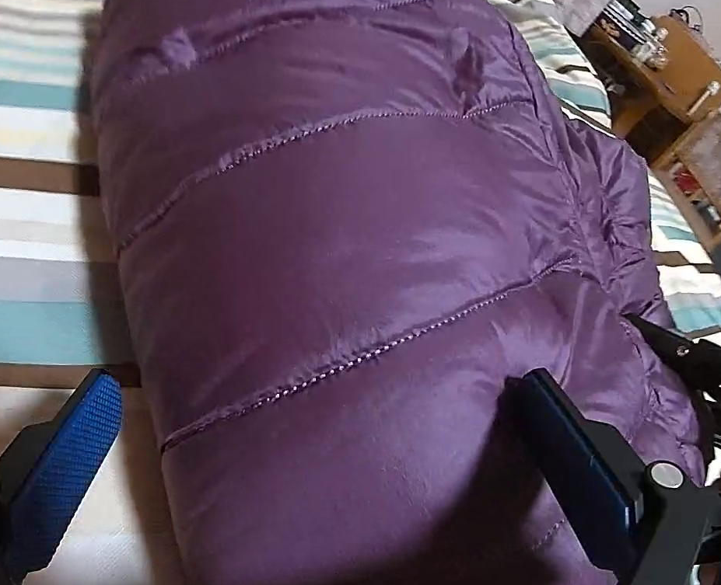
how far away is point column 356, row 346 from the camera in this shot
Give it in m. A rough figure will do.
0.11 m
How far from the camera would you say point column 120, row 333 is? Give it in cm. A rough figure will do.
15 cm
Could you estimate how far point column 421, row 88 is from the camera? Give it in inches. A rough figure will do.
6 in
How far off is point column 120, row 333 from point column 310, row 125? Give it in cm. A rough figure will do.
9 cm
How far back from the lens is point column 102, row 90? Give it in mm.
166 mm
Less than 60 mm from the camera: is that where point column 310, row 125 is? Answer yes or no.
no
